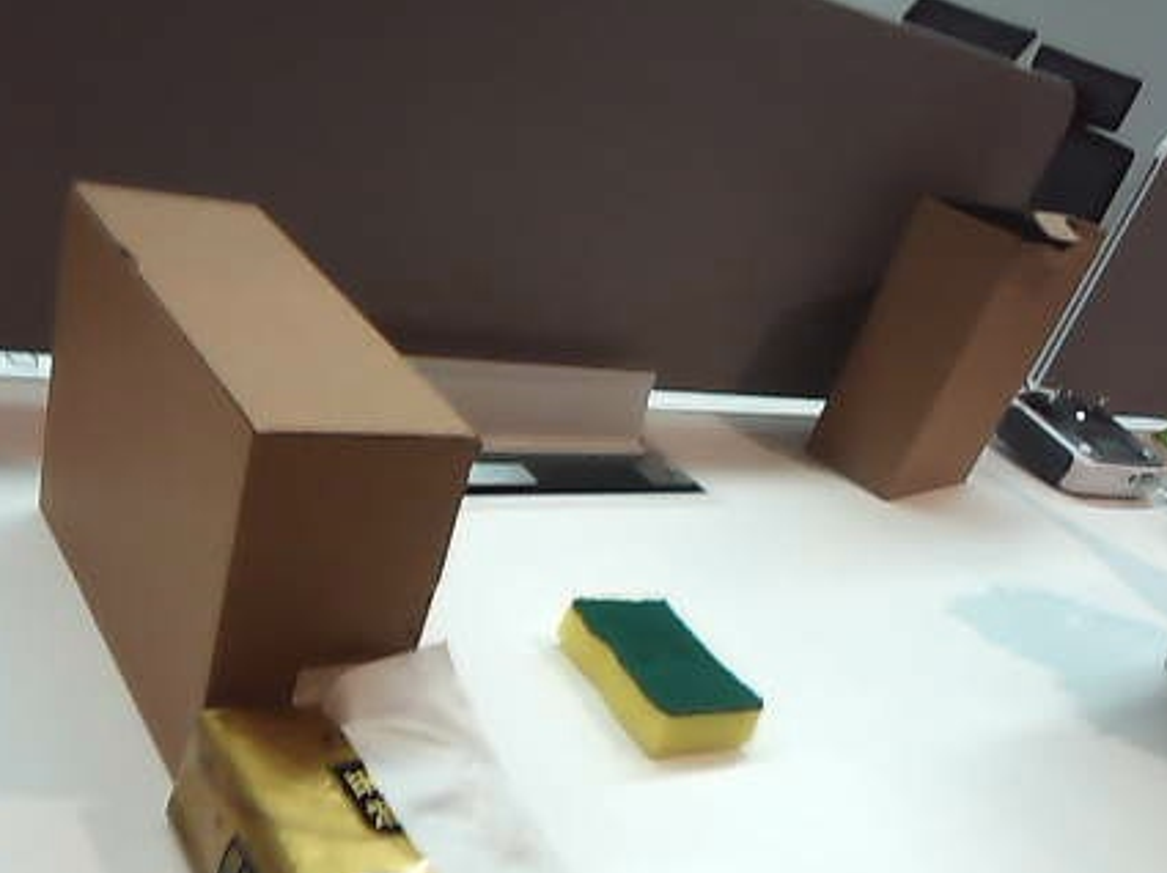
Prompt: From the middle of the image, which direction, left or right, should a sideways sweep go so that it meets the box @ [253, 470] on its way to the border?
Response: left

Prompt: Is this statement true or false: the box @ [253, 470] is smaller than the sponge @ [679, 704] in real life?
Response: false

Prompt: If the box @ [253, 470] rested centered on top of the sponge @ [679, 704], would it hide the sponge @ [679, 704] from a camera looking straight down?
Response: yes

